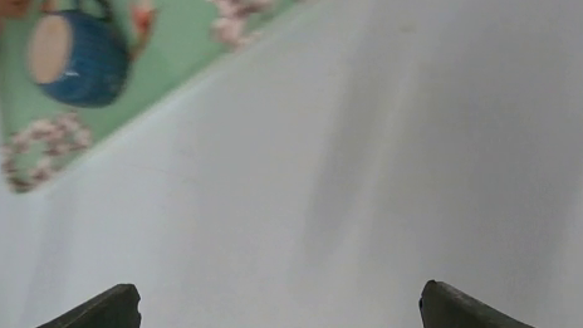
- Would pulling the blue-patterned cup to the right bring it closer to the centre of the photo? Answer in JSON.
- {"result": "yes"}
- Would the blue-patterned cup appear on the right or left if this photo were shown mirrored? Answer in JSON.
- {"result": "right"}
